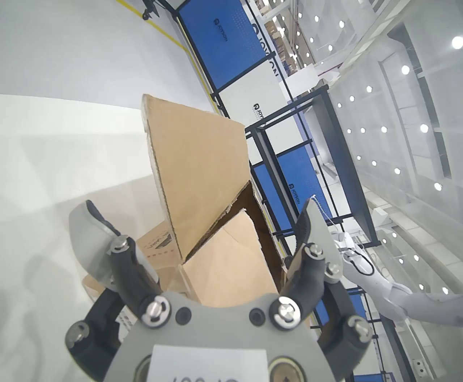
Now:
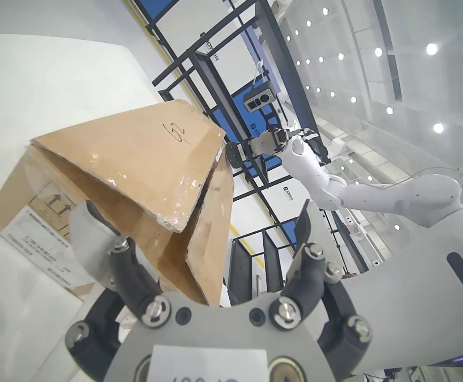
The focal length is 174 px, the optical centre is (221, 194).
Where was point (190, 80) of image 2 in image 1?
hidden
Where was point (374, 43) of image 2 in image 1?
[420, 120]
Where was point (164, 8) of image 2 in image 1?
[226, 81]
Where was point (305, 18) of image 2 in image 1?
[349, 94]
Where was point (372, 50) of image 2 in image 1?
[418, 126]
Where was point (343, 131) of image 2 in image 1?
[385, 201]
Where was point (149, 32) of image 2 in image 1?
[212, 99]
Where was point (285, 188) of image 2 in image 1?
hidden
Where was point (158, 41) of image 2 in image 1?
[218, 106]
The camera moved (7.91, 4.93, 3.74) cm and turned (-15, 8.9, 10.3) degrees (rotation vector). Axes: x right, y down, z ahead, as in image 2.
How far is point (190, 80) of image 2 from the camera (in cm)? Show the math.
Match in image 1: hidden, so can't triangulate
Estimated depth ≈ 276.9 cm
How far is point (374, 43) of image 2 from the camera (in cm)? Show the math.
Match in image 1: (420, 120)
Lens distortion: too large to triangulate
Estimated depth ≈ 336.7 cm
